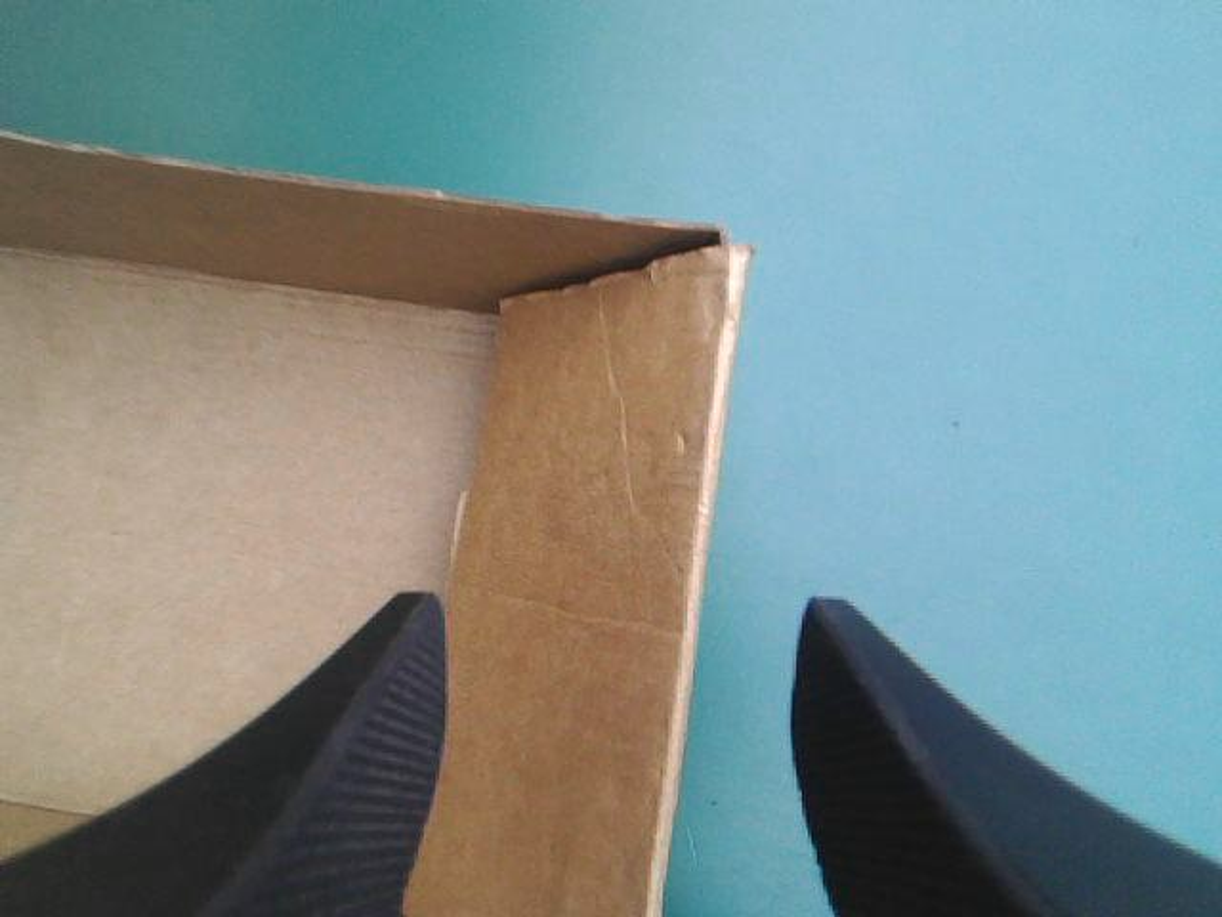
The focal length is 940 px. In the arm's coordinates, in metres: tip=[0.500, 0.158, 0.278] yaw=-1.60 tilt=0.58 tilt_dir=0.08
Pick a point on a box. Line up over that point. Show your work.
Box: at (298, 400)
Spot straight below the gripper: (640, 644)
Gap right in the image: about -0.113 m
Gap up in the image: about 0.073 m
Image right, in the arm's axes = (cos(yaw), sin(yaw)) = (cos(-1.60), sin(-1.60)) = (-0.029, -1.000)
Image up, in the arm's axes = (-sin(yaw), cos(yaw)) = (1.000, -0.029)
Move = gap right * image right + gap up * image up = -0.113 * (-0.029, -1.000) + 0.073 * (1.000, -0.029) = (0.076, 0.111) m
Target = tip + move = (0.500, 0.158) + (0.076, 0.111) = (0.576, 0.269) m
Distance to move = sqrt(0.076^2 + 0.111^2) = 0.135 m
Lined up before moving (within 0.02 m)? 0.135 >= 0.02, so no
